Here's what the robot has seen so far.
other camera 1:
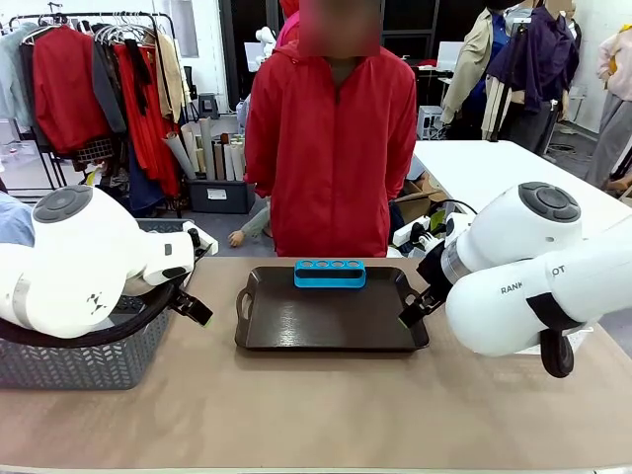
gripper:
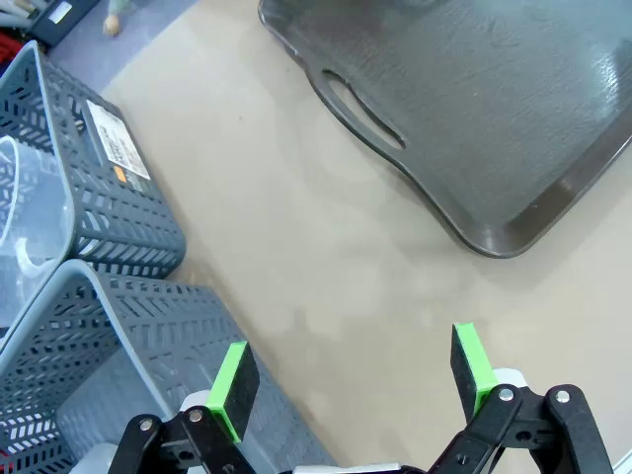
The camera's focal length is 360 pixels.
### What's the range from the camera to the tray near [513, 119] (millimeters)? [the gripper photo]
225 mm

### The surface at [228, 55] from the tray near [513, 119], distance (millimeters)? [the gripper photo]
247 mm

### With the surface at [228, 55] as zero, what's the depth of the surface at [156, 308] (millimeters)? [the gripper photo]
-109 mm

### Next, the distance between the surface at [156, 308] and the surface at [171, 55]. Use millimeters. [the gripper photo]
265 mm

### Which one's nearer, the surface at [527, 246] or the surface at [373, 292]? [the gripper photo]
the surface at [527, 246]

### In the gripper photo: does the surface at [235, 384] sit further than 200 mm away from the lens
no

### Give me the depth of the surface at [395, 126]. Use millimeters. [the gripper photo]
245 mm

